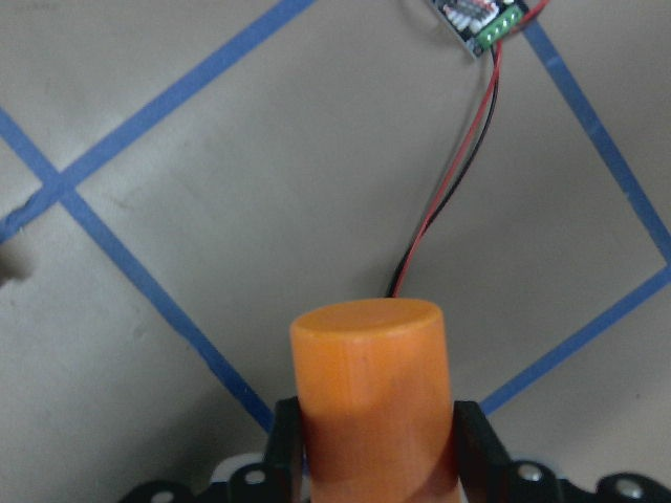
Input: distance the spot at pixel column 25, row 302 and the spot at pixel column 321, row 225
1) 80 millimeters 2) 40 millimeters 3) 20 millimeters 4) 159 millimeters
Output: 4
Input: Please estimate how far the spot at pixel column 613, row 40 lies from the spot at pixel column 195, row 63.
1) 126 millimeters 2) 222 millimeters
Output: 2
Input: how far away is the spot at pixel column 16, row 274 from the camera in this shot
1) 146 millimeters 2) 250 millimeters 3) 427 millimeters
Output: 2
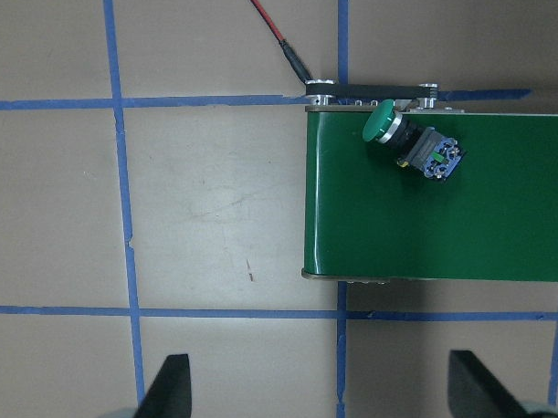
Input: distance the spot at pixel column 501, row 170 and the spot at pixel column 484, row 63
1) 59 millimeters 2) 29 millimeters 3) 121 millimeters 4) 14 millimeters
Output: 3
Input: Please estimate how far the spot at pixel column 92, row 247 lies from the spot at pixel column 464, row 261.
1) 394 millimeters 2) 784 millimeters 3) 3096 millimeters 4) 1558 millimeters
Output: 1
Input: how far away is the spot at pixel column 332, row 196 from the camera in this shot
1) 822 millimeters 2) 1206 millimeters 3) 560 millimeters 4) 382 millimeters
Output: 4
